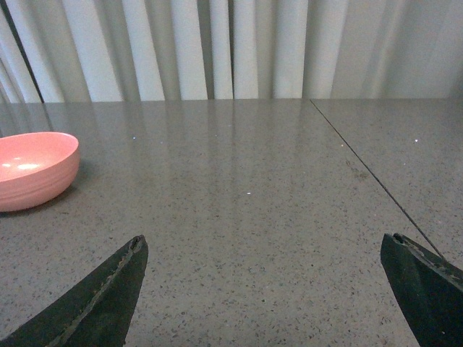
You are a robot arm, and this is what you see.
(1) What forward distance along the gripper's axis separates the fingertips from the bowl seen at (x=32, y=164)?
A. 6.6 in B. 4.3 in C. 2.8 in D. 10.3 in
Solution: D
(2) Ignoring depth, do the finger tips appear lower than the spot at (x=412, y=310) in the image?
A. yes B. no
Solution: B
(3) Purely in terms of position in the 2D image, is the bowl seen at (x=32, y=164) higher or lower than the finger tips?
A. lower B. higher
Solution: B
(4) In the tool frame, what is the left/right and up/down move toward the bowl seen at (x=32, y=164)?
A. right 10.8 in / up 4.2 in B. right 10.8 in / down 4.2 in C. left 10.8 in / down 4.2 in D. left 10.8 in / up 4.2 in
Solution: C
